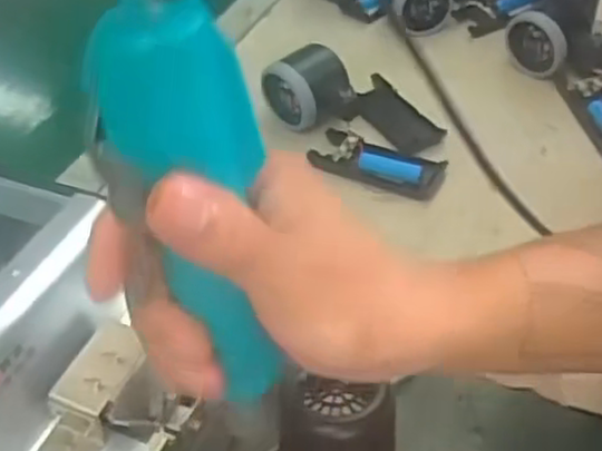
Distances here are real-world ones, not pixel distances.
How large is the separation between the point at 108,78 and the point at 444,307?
0.157 meters

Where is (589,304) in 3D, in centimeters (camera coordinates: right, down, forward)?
(12.1, 3.3, 32.5)

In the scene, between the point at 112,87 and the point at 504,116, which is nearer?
the point at 112,87

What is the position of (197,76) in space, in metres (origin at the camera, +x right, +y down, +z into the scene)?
(-0.031, -0.045, 0.231)

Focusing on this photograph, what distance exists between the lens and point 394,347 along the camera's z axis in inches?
11.54

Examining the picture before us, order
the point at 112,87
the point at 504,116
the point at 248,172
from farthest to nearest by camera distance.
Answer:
the point at 504,116
the point at 248,172
the point at 112,87

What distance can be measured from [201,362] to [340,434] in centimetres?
12.1

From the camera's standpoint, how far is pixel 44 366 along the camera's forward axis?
38.5cm

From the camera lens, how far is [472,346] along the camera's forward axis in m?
0.314

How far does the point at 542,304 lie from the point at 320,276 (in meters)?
0.109

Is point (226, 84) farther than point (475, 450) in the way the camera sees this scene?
No

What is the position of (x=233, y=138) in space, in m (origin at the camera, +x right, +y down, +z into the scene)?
(-0.021, -0.028, 0.251)

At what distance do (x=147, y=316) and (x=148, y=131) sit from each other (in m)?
0.073

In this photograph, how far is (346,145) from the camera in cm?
59.8

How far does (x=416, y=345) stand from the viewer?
300mm

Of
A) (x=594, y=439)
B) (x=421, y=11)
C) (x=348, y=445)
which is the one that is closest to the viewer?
(x=348, y=445)

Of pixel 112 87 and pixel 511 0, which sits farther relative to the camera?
pixel 511 0

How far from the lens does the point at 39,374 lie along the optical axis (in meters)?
0.384

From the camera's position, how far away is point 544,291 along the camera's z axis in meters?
0.319

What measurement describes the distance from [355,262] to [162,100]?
9.2 cm

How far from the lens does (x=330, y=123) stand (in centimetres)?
62.2

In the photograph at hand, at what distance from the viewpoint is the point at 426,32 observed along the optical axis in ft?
2.395

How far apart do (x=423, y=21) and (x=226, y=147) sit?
0.523 meters
